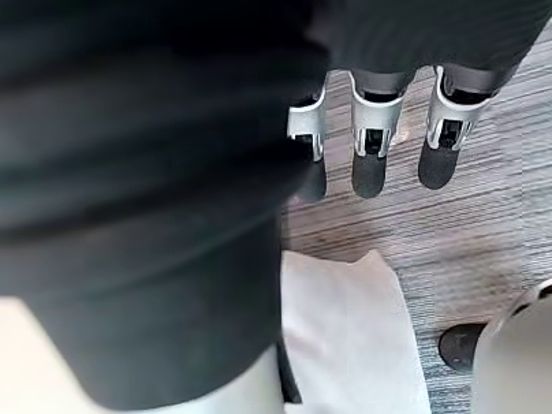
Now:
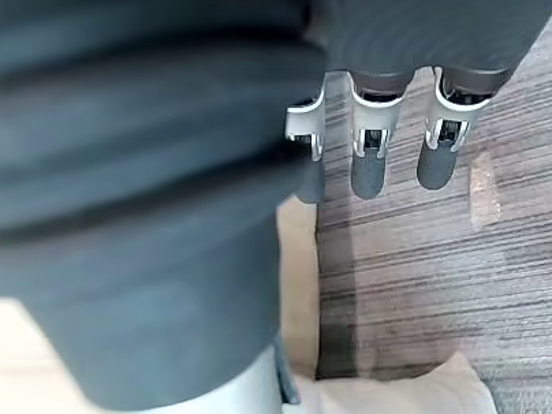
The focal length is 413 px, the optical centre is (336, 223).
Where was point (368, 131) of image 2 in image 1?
on the gripper
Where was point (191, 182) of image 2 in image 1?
on the gripper
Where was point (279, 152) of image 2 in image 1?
on the gripper
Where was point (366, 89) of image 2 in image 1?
on the gripper
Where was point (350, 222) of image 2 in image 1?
hidden
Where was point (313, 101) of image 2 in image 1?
on the gripper
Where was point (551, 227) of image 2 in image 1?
hidden
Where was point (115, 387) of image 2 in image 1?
on the gripper
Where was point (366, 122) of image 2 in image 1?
on the gripper
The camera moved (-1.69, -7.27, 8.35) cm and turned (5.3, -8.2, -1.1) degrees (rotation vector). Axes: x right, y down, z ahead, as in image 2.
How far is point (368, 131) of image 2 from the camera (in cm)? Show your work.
Match in image 1: it moves with the camera, so can't triangulate
Depth by eye ≈ 15.6 cm
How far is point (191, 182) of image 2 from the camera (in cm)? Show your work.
Match in image 1: it moves with the camera, so can't triangulate
Depth by eye ≈ 5.5 cm
